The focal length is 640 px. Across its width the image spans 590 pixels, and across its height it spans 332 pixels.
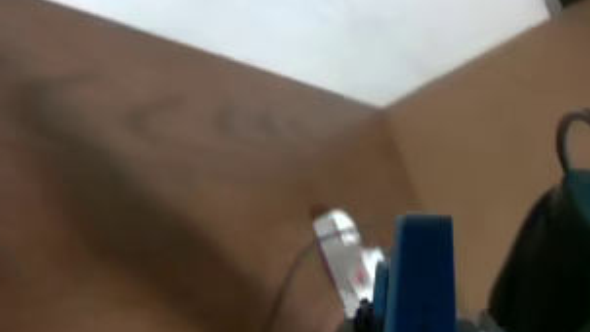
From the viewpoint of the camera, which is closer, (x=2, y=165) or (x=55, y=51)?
(x=2, y=165)

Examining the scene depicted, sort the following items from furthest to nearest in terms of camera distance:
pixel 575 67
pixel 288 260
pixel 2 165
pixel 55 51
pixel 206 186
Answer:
1. pixel 575 67
2. pixel 288 260
3. pixel 206 186
4. pixel 55 51
5. pixel 2 165

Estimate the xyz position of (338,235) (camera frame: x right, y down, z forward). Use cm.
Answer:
(5.4, 8.0, 75.1)

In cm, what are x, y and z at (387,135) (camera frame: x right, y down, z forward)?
(17.3, -5.6, 115.8)

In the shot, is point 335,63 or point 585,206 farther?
point 335,63

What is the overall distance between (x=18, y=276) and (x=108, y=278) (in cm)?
6.8

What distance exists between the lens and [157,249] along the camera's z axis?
536 mm

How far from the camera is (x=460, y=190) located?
3.603 ft

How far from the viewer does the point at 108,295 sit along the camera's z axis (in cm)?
47.5

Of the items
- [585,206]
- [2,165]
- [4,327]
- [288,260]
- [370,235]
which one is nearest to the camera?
[585,206]

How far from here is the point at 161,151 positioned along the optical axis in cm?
59.5

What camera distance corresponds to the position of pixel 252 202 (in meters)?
0.686

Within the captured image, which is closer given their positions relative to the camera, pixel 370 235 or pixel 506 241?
pixel 370 235

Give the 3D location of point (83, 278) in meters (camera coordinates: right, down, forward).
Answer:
(-0.139, 0.075, 0.465)

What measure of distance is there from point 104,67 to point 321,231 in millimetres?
315

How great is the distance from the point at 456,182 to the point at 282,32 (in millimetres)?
494

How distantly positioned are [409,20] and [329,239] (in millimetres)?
319

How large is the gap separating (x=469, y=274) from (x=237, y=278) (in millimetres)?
604

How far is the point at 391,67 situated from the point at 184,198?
519 mm

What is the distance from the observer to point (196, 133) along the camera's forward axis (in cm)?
65.1

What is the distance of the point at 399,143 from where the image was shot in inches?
45.97

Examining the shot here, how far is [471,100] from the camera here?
3.577 feet

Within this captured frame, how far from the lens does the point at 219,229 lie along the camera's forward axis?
615mm
